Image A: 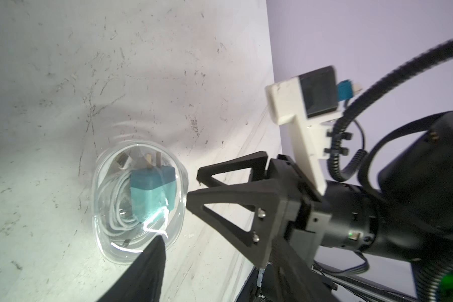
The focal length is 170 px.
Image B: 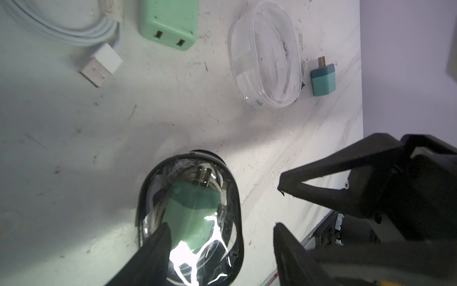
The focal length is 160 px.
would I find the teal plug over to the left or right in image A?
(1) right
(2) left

2

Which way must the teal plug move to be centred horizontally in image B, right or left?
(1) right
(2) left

2

